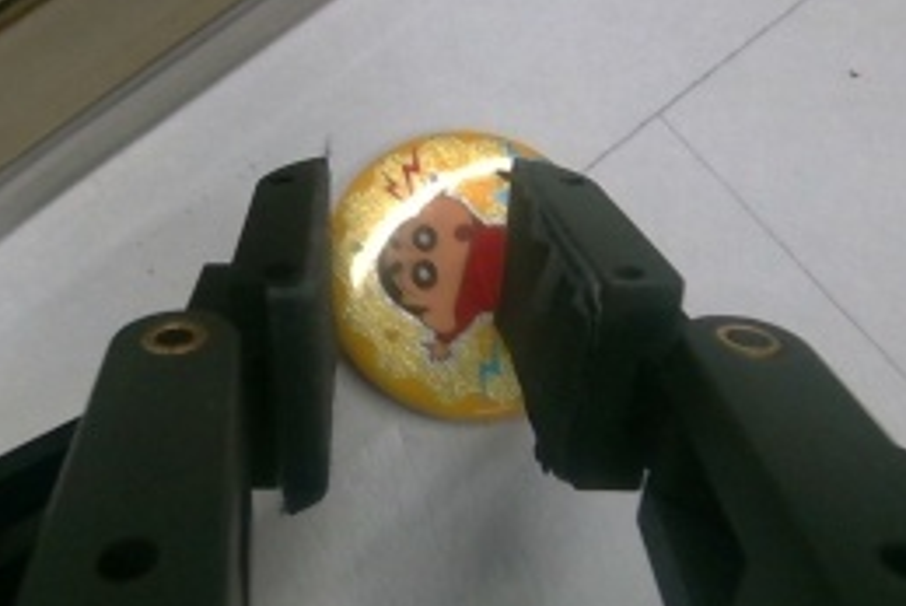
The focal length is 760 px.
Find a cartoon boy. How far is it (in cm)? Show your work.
Position in the image: (442, 260)
Opposite edges: (397, 228), (487, 311)
Size in the image = sqrt((487 - 397)^2 + (311 - 228)^2) = 122 px
Real size ≈ 1.6 cm
Depth = focal length * real size / size in the image = 760 * 1.6 / 122 = 10.0 cm
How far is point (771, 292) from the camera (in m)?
0.117
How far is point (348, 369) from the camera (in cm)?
11.2
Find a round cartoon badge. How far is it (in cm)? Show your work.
Position in the image: (421, 208)
Opposite edges: (418, 408), (441, 136)
Size in the image = sqrt((441 - 418)^2 + (408 - 136)^2) = 273 px
Real size ≈ 3.8 cm
Depth = focal length * real size / size in the image = 760 * 3.8 / 273 = 10.6 cm
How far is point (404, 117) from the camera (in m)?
0.122
